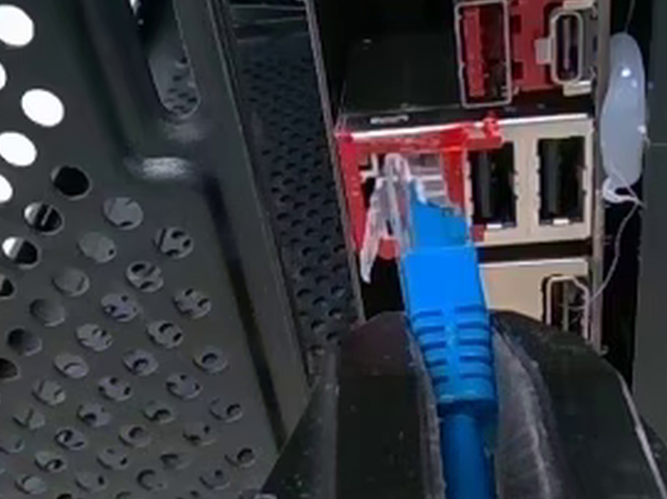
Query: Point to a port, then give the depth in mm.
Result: (359, 161), 121 millimeters
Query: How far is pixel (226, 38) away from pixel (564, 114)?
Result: They're about 41 millimeters apart.
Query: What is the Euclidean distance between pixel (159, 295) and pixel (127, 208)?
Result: Just about 15 millimeters.
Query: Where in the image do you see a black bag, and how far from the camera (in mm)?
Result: I don't see the black bag anywhere in the frame.
